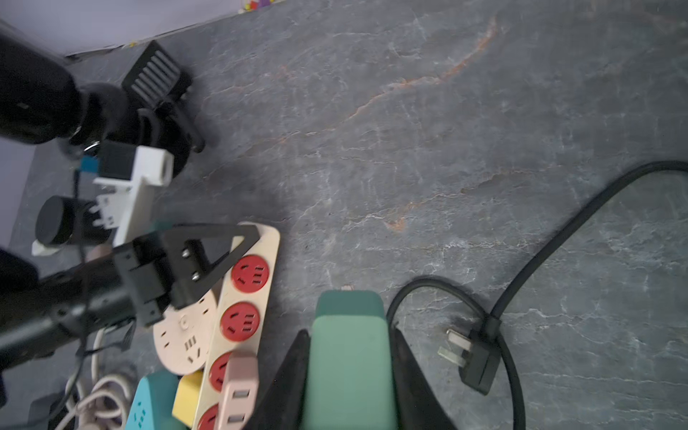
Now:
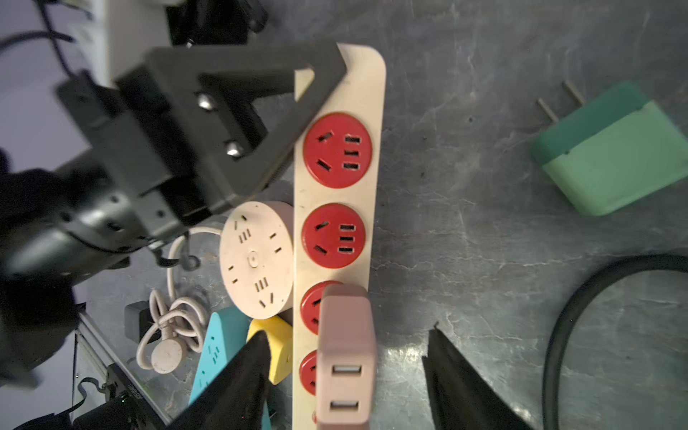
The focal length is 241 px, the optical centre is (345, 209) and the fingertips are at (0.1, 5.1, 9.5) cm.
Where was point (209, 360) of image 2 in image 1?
[133, 426]
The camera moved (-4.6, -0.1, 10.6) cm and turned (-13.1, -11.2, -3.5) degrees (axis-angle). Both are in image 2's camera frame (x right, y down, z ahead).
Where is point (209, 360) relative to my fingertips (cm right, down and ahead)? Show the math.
Match in image 1: (133, 426)
Lens distortion: small
Without the rotation = (133, 426) rotated by (13.1, 11.2, 3.5) degrees = (218, 315)
Parallax in y = 315 − 360 = -45 px
Pixels from centre = 315 − 209 = 106 px
Depth = (focal length × move down − pixels from centre × move ahead) ÷ parallax = (241 × (-0.1) − 106 × 10.6) ÷ (-45) = (-24.1 − 1123.6) ÷ (-45) = -1147.7 ÷ (-45) = 25.5 cm
Right of the camera ≈ -14.5 cm
Down from the camera ≈ 14.9 cm
From the fingertips = (right, down, depth) − fingertips = (-14.5, 14.9, 25.5) − (0.1, 5.1, 9.5) = (-14.6, 9.8, 16.0) cm
Between the fingers? no
